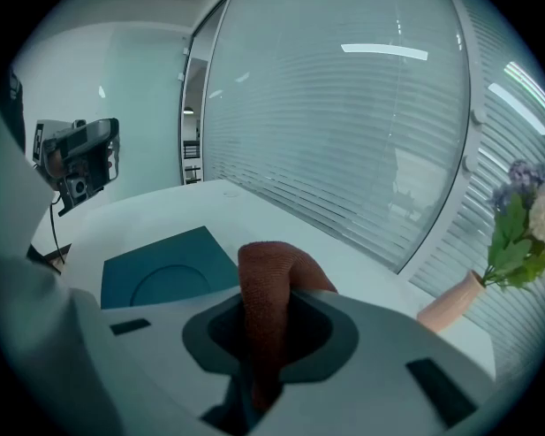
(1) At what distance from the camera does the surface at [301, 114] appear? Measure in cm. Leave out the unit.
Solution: 29
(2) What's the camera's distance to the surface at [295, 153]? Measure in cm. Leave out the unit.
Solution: 35
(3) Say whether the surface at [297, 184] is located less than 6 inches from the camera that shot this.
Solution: no
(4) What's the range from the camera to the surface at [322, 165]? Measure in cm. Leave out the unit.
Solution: 31
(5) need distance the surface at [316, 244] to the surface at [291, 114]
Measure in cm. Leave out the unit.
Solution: 35
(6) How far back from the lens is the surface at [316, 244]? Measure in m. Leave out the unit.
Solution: 0.30
